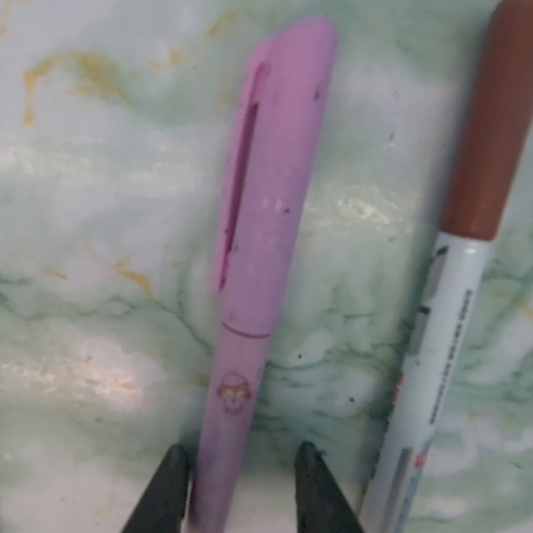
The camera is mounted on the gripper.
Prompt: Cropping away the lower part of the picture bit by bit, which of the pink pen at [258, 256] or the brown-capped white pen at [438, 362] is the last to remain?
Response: The pink pen.

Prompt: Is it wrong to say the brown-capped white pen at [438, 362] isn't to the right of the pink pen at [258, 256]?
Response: Yes.

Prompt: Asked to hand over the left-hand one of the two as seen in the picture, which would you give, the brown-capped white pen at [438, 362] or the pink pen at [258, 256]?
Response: The pink pen.

